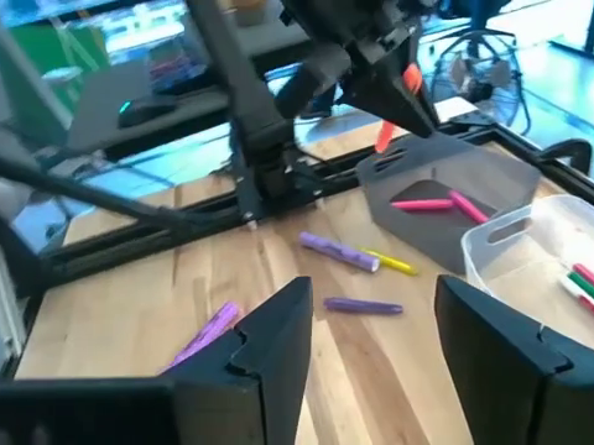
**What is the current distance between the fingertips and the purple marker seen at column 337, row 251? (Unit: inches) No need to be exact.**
The gap is 16 inches.

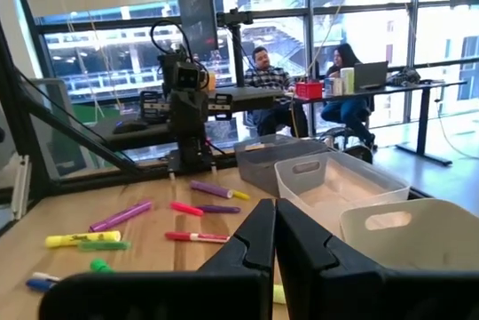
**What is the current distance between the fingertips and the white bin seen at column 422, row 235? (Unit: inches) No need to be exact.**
The gap is 13 inches.

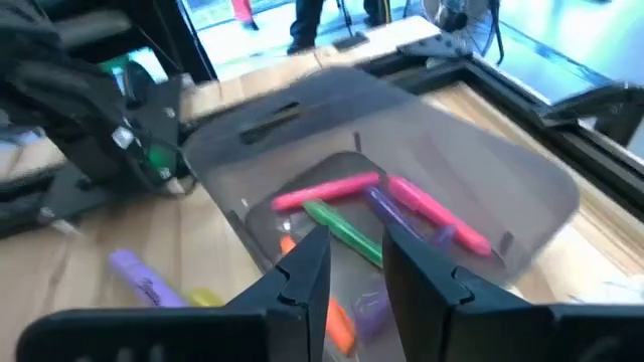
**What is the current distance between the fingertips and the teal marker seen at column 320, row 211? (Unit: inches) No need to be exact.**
The gap is 5 inches.

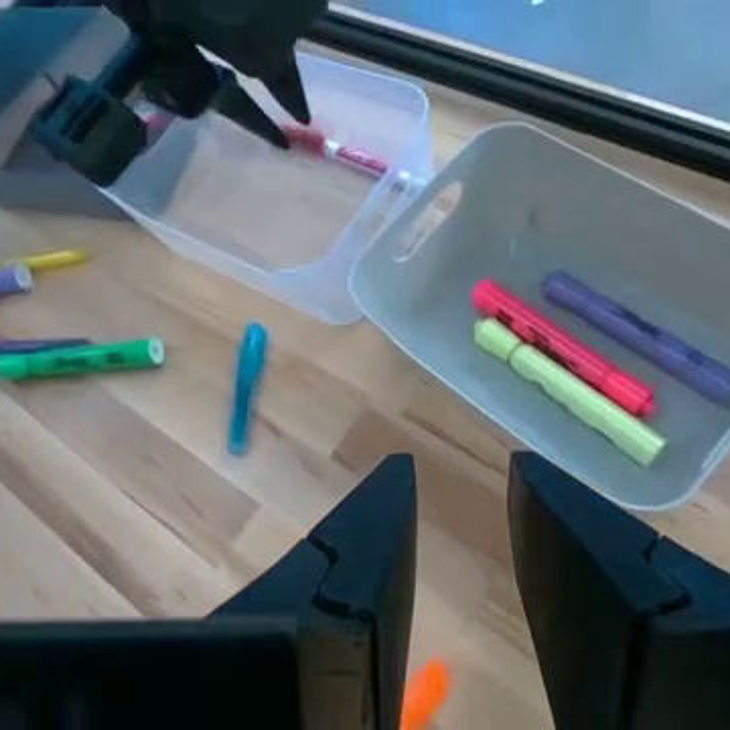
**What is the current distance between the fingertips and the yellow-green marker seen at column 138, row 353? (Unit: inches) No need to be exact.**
The gap is 15 inches.

